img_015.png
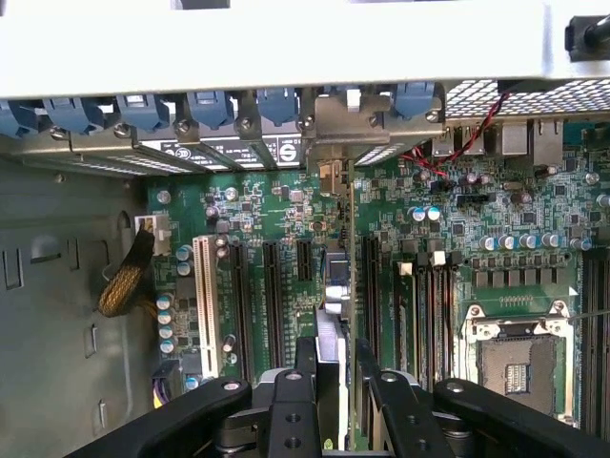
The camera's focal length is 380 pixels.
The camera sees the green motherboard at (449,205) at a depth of 9.3 inches.
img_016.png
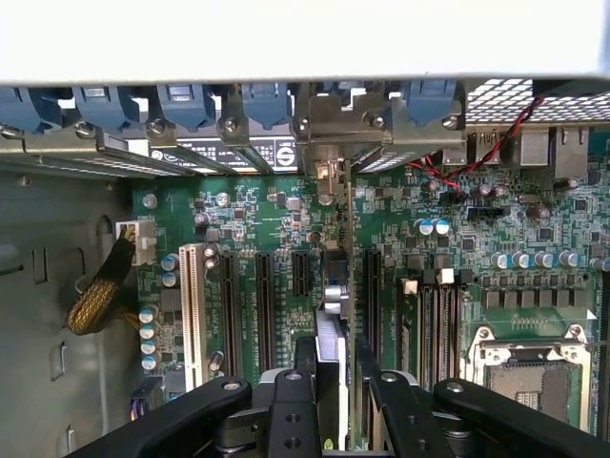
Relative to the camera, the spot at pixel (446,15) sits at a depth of 2.4 inches.
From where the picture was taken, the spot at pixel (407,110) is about 4.0 inches away.
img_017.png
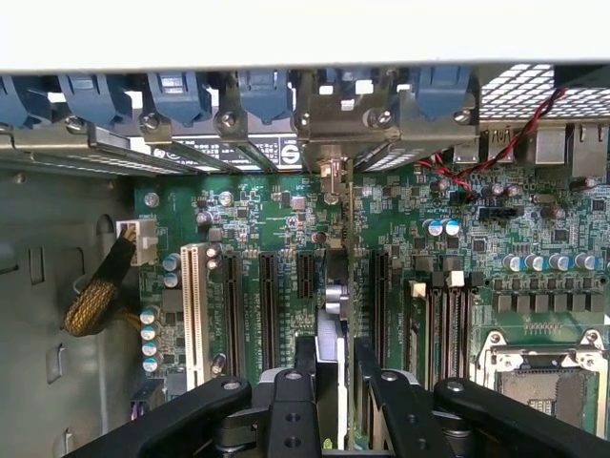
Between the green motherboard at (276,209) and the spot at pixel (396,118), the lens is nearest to the spot at pixel (396,118).
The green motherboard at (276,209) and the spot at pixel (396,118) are 4.7 inches apart.
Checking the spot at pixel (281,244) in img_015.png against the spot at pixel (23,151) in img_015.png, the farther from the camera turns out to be the spot at pixel (281,244) in img_015.png.
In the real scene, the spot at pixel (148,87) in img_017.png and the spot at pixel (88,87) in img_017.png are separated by 0.6 inches, point to point.
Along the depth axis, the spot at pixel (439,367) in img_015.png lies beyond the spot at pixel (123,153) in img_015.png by 4.5 inches.
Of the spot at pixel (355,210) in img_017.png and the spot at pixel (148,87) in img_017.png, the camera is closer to the spot at pixel (148,87) in img_017.png.
